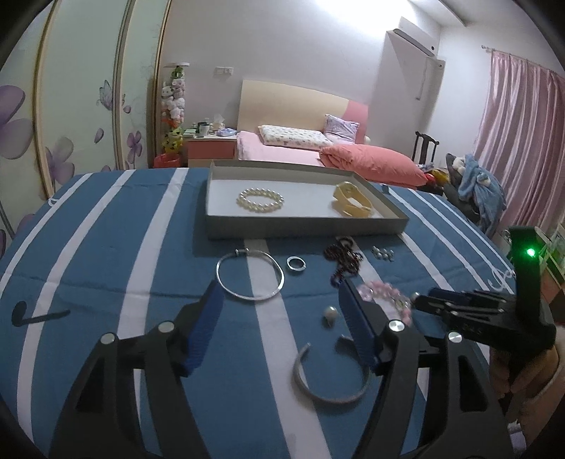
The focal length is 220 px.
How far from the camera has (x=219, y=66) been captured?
5.335 ft

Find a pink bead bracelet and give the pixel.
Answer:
[385, 297]

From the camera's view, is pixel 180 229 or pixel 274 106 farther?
pixel 274 106

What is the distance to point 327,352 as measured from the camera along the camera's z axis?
16.5 cm

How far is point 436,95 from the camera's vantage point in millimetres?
2116

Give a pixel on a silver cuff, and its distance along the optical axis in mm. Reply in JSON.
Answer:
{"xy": [330, 376], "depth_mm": 146}

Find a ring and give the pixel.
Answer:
[296,264]

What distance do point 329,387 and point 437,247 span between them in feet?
1.133

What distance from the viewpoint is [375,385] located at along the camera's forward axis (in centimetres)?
13.9

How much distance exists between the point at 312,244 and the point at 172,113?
202.1cm

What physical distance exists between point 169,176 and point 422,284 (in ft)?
1.594

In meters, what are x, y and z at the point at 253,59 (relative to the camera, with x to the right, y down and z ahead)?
(-0.292, -1.715, 1.660)

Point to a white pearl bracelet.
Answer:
[260,200]

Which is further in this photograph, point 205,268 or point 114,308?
point 205,268

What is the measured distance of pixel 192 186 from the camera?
365mm

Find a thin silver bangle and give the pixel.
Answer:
(250, 274)

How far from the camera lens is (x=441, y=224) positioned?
0.436m

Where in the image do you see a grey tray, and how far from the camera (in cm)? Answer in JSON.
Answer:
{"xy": [304, 228], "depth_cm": 28.2}

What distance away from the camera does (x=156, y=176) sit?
0.382 metres

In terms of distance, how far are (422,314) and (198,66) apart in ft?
7.881

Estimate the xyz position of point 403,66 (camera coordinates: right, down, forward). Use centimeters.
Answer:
(160.7, -217.8, 191.8)

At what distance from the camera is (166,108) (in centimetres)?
158.7

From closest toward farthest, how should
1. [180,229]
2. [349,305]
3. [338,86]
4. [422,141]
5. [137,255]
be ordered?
[349,305] < [137,255] < [180,229] < [338,86] < [422,141]
